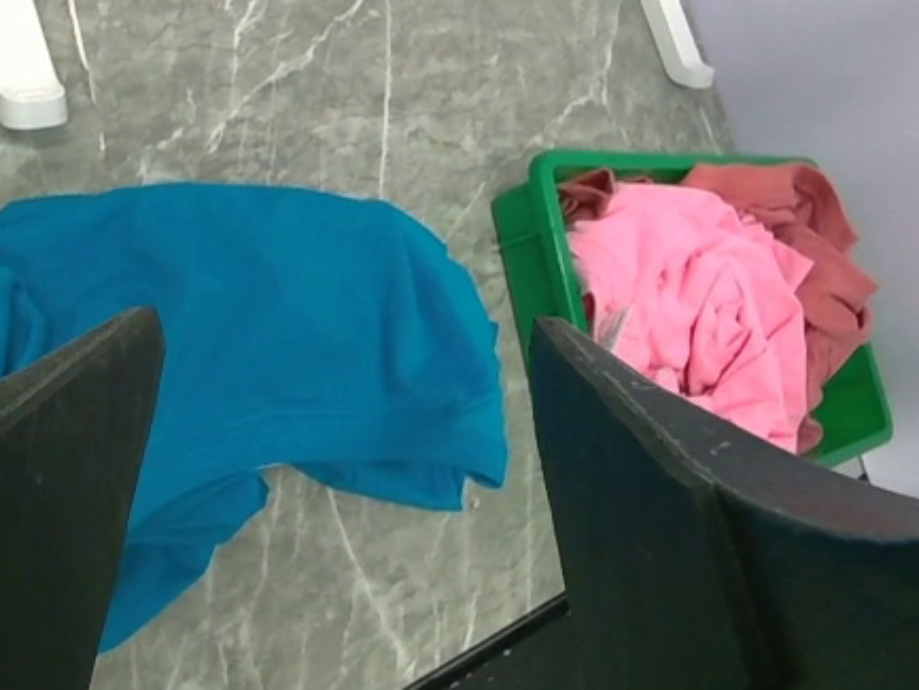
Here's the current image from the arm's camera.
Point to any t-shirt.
<253, 323>
